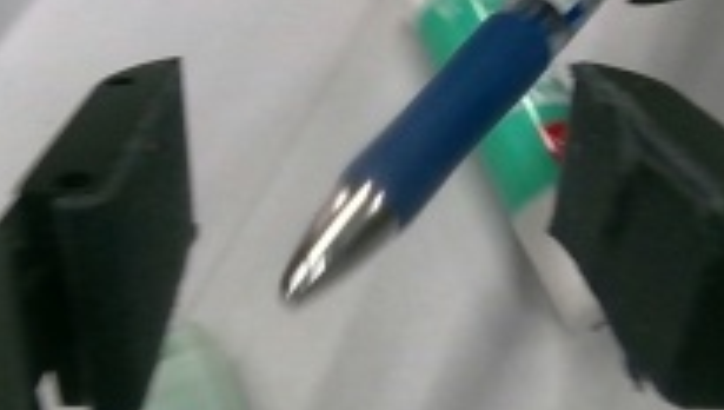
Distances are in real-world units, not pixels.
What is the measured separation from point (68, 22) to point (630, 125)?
0.168 m

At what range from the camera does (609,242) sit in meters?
0.095

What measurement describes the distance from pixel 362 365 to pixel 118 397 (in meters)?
0.089

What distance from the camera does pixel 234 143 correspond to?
0.628ft

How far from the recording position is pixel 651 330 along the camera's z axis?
0.087 meters

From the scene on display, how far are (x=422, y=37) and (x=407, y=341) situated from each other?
0.074 m

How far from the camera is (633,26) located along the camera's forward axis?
20.6cm

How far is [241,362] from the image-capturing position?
0.168 m

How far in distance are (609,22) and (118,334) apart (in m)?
0.168

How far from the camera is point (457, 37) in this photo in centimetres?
17.8

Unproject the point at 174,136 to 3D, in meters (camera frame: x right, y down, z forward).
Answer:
(-0.023, -0.009, 0.094)

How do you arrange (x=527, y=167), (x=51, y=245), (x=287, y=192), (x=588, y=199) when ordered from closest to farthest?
(x=51, y=245) < (x=588, y=199) < (x=527, y=167) < (x=287, y=192)

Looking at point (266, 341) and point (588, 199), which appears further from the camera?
point (266, 341)

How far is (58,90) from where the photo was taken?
199 millimetres

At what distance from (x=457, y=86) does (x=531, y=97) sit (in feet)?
0.202

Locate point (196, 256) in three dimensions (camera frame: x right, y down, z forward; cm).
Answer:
(-3.9, 1.2, 17.9)

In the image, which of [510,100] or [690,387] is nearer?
[690,387]

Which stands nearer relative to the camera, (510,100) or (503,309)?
(510,100)

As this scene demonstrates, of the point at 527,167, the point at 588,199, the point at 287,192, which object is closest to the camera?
the point at 588,199

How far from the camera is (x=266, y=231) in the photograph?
181mm

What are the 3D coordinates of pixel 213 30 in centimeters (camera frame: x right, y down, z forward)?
(-4.1, -4.8, 20.7)

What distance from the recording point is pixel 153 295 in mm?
86

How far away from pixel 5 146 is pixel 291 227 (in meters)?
0.078
